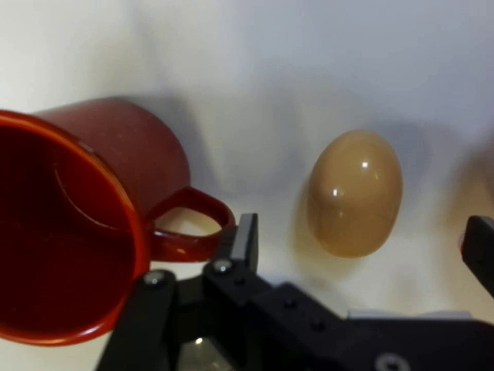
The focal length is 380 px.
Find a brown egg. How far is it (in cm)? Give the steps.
Position in the image: (355, 182)
Endpoints: (347, 256), (361, 130)
Span in the image = sqrt((361 - 347)**2 + (256 - 130)**2) = 127 px
True span ~ 6.0 cm
Distance = focal length * true span / span in the image = 380 * 6.0 / 127 = 18.0 cm
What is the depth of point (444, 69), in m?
0.186
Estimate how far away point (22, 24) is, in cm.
18.5
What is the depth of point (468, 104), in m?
0.192
